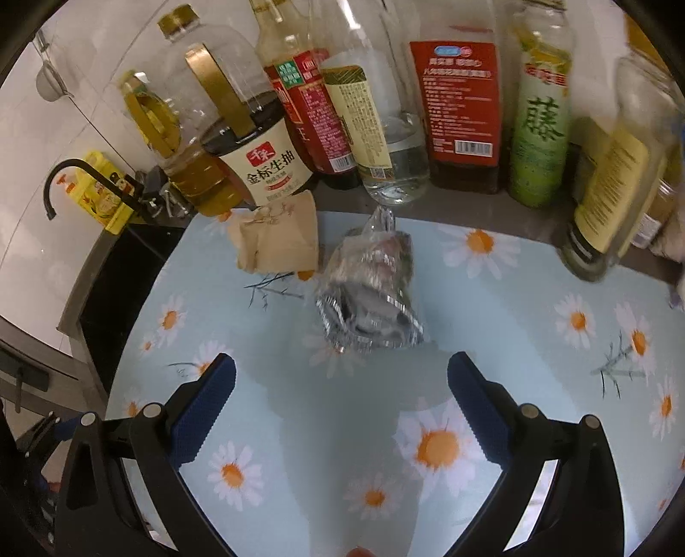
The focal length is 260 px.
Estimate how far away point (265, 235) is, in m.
0.21
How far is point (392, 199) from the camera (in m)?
0.22
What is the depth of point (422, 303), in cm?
18.1
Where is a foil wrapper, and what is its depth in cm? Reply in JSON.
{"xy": [362, 294], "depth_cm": 13.8}
